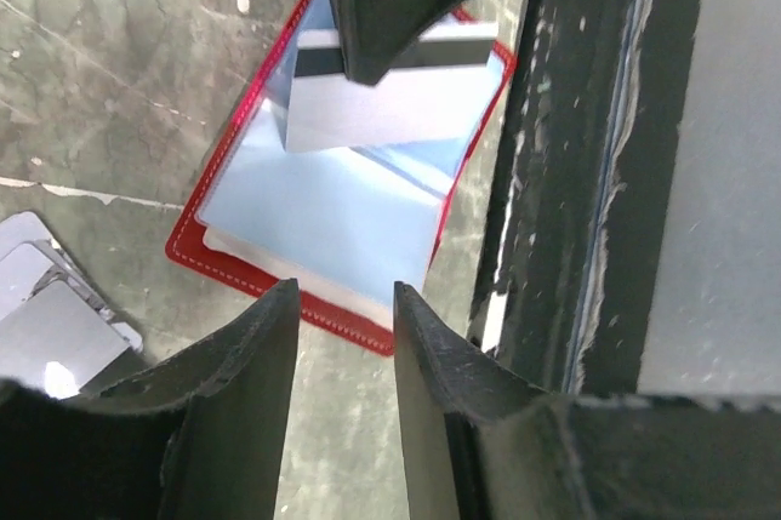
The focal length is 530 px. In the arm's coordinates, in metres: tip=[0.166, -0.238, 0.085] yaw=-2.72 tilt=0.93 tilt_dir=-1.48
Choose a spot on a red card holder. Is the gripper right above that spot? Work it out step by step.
Red card holder: at (220, 266)
Where the gripper would land: (292, 272)
Offset right in the picture ≈ -0.024 m
Offset up in the picture ≈ 0.002 m
Picture right, in the arm's axes = (cos(yaw), sin(yaw)) = (cos(-2.72), sin(-2.72)) = (-0.912, -0.409)
Picture up, in the arm's axes = (-sin(yaw), cos(yaw)) = (0.409, -0.912)
Move = offset right × picture right + offset up × picture up = -0.024 × (-0.912, -0.409) + 0.002 × (0.409, -0.912) = (0.023, 0.008) m
Target = tip + move = (0.166, -0.238) + (0.023, 0.008) = (0.189, -0.230) m
Length of the move = √(0.023² + 0.008²) = 0.024 m
Lined up (within 0.02 m)? 0.024 ≥ 0.02, so no
